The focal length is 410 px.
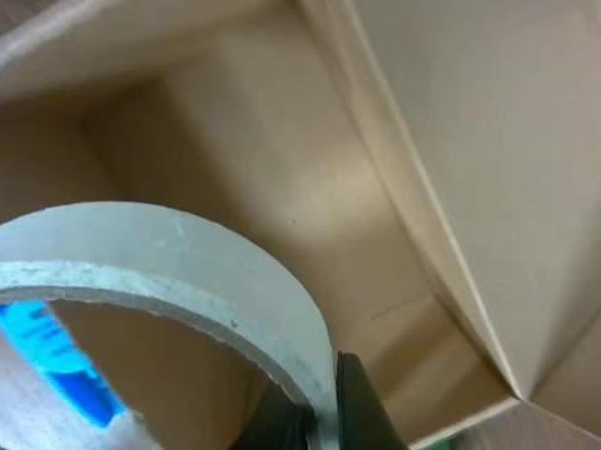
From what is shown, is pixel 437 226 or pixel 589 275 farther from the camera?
pixel 589 275

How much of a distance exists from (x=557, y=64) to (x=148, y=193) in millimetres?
202

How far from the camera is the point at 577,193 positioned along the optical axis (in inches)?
6.22

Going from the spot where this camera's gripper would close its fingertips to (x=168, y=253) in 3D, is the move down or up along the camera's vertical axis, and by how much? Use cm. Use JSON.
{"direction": "up", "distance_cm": 3.0}

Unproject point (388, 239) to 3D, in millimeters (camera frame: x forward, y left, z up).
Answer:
(234, -52, -8)

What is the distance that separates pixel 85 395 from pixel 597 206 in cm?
29.3

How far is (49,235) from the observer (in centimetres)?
7.2

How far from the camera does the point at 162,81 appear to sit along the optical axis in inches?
8.35

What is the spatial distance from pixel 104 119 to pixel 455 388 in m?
0.22

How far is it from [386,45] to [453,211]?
0.06 meters

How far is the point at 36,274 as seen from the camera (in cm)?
6.6

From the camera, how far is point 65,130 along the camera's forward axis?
20.0 centimetres

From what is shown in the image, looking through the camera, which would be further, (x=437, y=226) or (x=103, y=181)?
(x=103, y=181)

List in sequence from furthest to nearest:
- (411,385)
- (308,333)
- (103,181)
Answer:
(103,181) → (411,385) → (308,333)

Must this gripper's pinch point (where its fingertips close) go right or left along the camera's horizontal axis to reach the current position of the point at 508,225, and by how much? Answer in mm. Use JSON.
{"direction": "right", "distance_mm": 70}

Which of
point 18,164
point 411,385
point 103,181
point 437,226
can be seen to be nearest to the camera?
point 437,226

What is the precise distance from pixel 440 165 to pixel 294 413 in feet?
0.28

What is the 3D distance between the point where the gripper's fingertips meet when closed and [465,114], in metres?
0.09

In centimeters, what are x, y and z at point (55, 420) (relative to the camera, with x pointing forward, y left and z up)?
(27.3, 16.0, -12.8)

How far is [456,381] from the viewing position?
0.17m

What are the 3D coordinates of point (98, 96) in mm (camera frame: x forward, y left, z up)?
(199, 97, 62)

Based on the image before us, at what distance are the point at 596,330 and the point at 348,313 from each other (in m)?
0.13

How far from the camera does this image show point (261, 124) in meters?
0.22

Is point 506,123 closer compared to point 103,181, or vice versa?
point 506,123

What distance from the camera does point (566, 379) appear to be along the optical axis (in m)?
0.16

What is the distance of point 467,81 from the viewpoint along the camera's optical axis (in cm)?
12.6

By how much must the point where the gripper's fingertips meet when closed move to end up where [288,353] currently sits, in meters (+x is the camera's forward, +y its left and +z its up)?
(-0.023, 0.007, 0.012)
